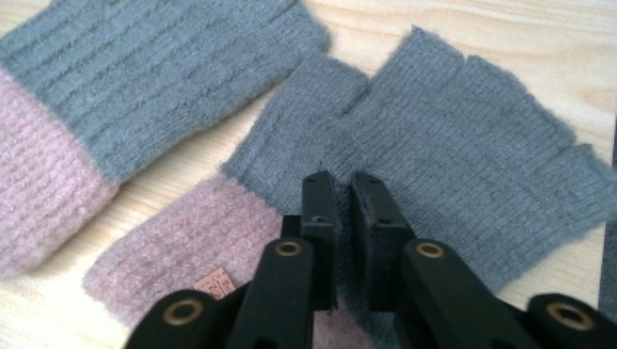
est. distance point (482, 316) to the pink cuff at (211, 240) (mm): 68
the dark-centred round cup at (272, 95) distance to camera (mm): Not in this picture
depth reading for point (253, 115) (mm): 130
